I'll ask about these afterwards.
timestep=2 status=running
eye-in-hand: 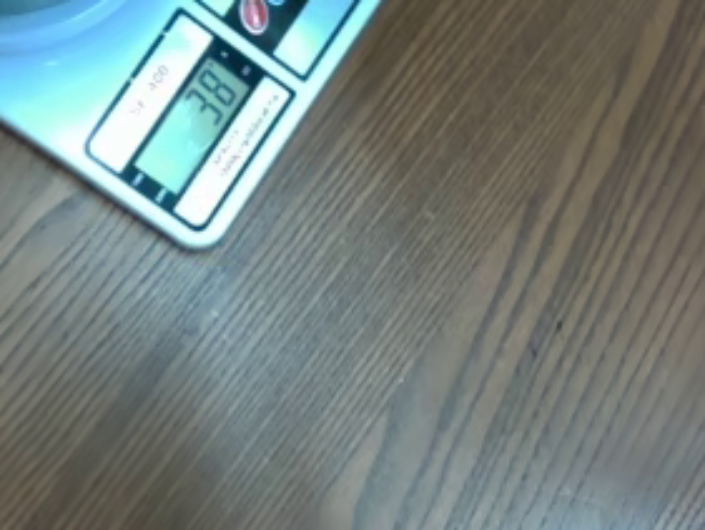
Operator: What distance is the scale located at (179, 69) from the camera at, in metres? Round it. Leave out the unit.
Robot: 0.31
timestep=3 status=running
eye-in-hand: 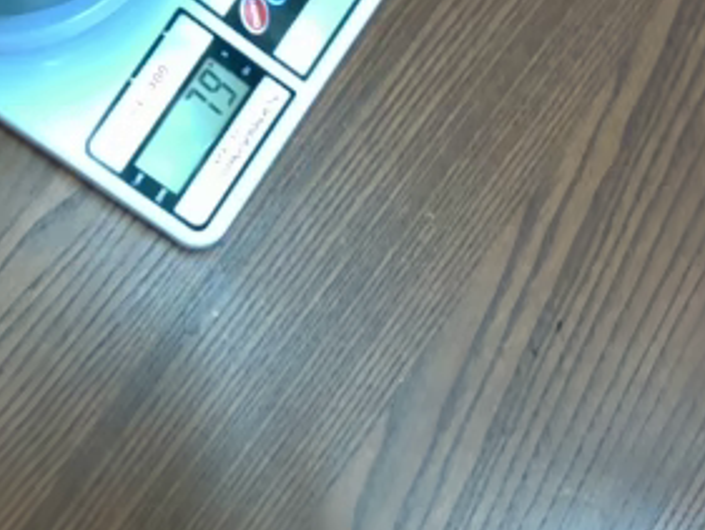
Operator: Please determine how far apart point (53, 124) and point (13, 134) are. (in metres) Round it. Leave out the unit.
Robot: 0.03
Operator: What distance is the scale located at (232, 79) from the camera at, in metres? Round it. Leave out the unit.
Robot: 0.32
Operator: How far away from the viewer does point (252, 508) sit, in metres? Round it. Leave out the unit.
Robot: 0.32
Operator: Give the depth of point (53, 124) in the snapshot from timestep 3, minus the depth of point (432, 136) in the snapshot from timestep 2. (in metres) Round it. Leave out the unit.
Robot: -0.06
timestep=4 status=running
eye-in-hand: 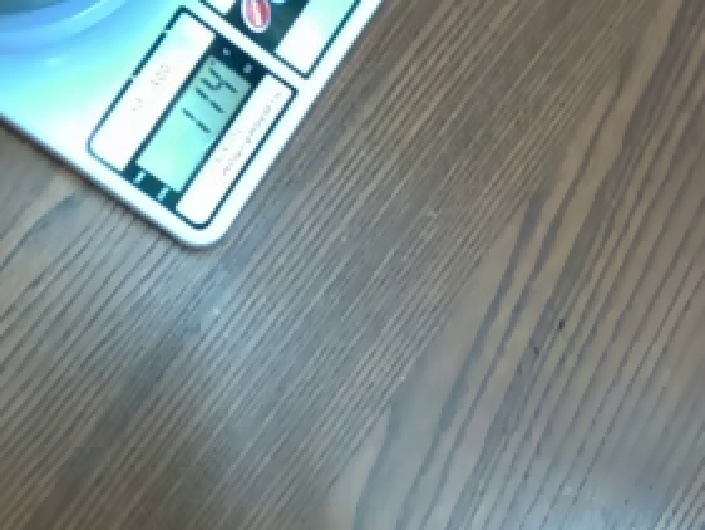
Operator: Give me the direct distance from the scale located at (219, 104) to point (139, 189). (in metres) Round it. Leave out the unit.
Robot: 0.05
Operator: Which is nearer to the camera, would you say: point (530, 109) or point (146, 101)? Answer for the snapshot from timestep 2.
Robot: point (146, 101)
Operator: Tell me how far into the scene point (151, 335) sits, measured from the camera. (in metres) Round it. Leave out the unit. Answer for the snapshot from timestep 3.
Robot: 0.32
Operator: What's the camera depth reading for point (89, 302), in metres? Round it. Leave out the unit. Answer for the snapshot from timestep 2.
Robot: 0.31
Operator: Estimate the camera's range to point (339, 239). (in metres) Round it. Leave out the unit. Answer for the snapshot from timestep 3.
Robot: 0.34
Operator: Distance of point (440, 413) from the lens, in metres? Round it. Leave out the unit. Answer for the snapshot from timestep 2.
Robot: 0.34
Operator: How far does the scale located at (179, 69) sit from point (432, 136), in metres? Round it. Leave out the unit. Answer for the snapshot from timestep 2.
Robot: 0.11
